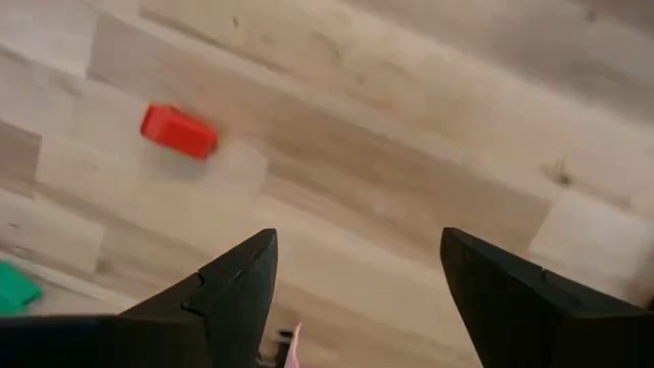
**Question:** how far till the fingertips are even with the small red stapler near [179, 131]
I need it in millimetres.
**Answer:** 84 mm more.

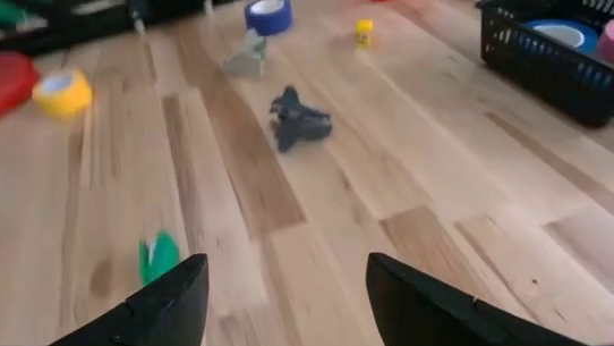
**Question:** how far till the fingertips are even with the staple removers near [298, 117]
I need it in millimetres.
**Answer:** 234 mm more.

